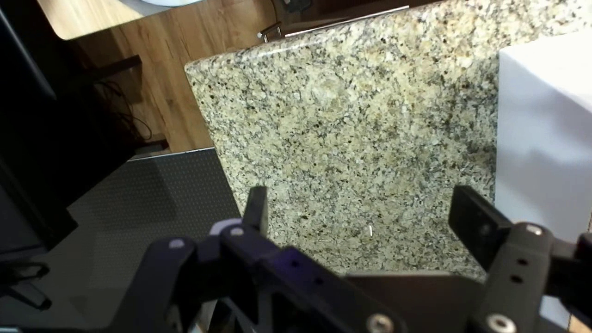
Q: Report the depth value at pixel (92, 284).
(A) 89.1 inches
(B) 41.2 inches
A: A
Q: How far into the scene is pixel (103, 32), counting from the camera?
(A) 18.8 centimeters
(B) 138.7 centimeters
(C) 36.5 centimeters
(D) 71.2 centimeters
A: B
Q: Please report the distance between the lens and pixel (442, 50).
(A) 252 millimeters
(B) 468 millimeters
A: B
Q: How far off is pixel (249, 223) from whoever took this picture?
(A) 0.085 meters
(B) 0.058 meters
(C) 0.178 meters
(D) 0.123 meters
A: D
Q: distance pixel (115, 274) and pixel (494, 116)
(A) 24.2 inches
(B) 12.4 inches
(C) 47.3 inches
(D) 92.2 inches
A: D
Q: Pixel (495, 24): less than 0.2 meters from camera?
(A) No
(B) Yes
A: A
